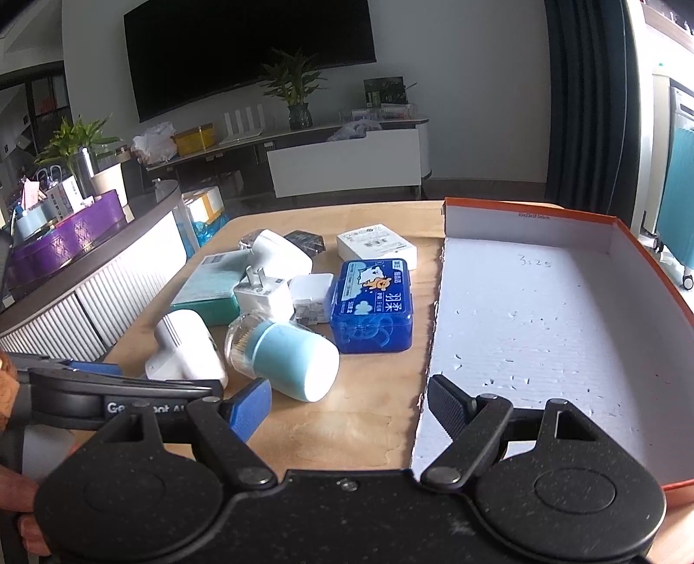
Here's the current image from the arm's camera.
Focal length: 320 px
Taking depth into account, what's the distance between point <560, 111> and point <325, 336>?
Around 1532mm.
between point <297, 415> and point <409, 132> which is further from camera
Point <409, 132>.
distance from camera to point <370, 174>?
Around 1153mm.
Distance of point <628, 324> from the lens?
Around 200mm.
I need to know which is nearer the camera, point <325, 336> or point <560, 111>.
Point <325, 336>.
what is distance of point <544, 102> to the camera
Around 1147mm.
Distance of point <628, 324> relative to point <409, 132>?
Around 1053mm.
